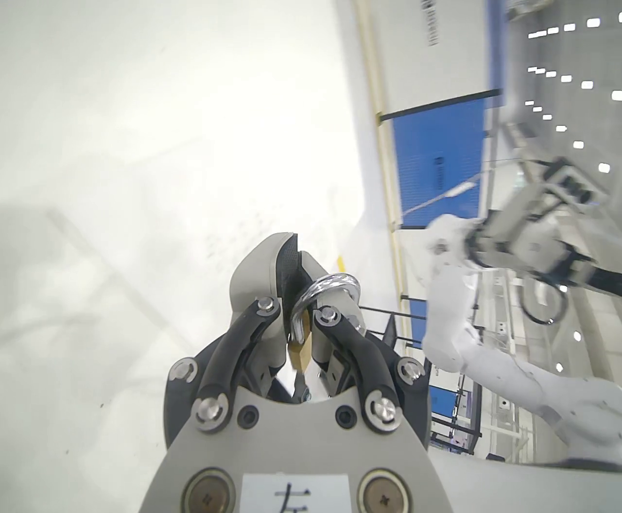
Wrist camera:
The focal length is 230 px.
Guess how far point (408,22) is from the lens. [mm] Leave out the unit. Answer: 2050
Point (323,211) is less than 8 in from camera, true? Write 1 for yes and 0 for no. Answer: 0
